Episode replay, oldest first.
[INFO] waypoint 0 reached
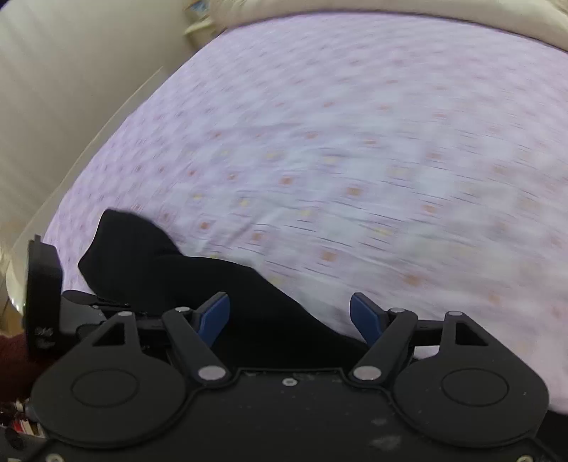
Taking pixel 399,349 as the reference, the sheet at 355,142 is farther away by 8.0 in.
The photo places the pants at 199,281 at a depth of 8.9 in.
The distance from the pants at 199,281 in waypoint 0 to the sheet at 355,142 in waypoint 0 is 8.5 in.
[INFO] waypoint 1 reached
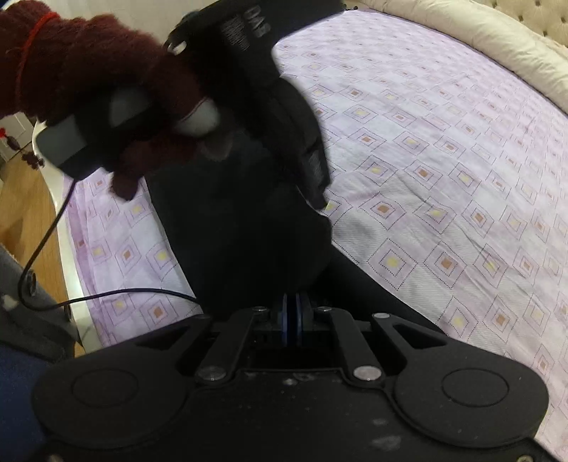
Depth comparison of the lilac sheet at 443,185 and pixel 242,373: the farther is the lilac sheet at 443,185.
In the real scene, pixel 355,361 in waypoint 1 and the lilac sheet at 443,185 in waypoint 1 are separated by 9.4 in, point to point.
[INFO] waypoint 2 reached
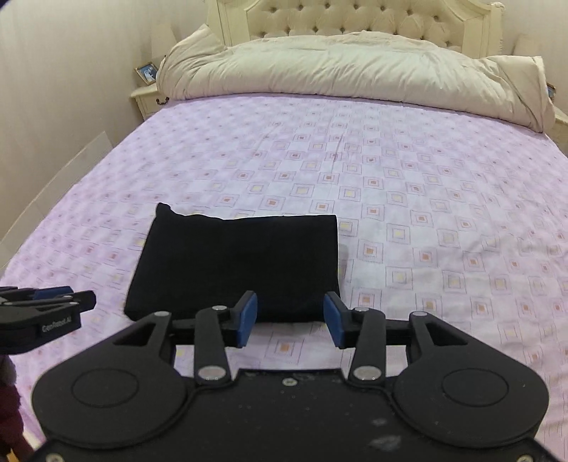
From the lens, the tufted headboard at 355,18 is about 42.2 in away.
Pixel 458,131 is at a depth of 22.8 in.
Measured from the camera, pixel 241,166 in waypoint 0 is 12.1 in away.
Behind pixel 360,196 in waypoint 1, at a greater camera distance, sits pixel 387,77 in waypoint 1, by 5.4 in.
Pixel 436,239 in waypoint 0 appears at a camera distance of 7.6 in.
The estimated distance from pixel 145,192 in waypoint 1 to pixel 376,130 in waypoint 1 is 11.2 in.
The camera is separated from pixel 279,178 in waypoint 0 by 10.9 in.
